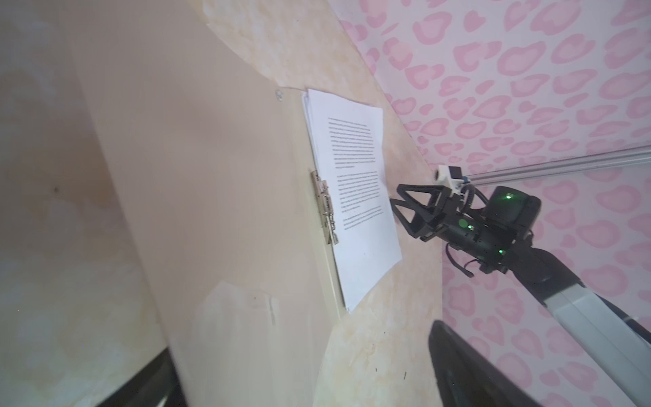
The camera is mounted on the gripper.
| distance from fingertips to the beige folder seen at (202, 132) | 19 cm |
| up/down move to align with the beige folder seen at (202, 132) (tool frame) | up: 5 cm |
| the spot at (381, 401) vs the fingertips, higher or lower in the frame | lower |
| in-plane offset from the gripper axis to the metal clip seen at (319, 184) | right: 1 cm, down: 4 cm |
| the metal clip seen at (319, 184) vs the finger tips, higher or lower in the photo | higher |
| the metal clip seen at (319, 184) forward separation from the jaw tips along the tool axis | 24 cm |
